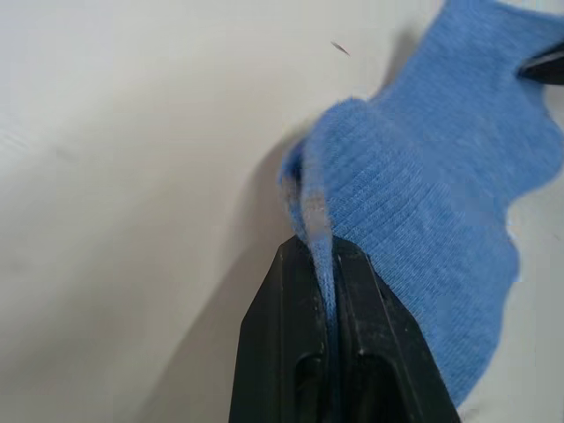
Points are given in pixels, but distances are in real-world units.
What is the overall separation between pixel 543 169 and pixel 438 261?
0.395ft

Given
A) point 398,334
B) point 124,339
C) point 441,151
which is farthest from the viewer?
point 441,151

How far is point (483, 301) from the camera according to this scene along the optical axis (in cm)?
11.3

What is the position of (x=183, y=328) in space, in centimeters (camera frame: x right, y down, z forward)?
(-2.5, 3.0, 8.8)

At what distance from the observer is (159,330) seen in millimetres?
85

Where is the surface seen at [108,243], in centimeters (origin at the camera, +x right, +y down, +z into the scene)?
(-4.3, 0.8, 8.5)

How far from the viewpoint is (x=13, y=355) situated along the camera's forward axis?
0.236ft

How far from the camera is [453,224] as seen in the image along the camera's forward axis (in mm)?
110

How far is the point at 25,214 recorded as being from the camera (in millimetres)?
80

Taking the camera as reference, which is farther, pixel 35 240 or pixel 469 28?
pixel 469 28

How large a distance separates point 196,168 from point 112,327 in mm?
47

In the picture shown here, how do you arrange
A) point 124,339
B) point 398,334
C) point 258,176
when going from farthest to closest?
point 258,176
point 124,339
point 398,334

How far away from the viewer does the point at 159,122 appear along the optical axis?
103 millimetres

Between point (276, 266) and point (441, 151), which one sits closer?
point (276, 266)

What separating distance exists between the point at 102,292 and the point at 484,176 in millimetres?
152

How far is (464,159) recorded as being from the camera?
14.5 cm

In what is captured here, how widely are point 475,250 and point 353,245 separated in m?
0.062

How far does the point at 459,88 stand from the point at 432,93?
1.9 centimetres

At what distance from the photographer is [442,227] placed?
107 mm

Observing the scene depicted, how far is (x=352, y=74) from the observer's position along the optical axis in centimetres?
15.0

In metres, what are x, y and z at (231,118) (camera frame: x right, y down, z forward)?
(-0.016, -0.030, 0.112)

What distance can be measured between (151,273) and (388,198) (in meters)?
0.067

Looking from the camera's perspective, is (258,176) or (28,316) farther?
(258,176)
